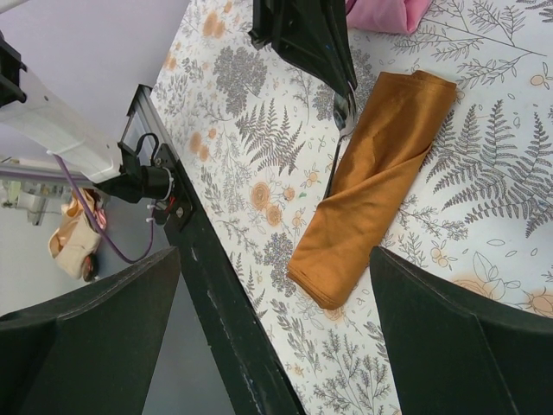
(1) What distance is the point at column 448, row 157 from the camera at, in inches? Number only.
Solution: 12.1
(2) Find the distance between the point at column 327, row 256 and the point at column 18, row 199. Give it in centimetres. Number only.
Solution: 144.4
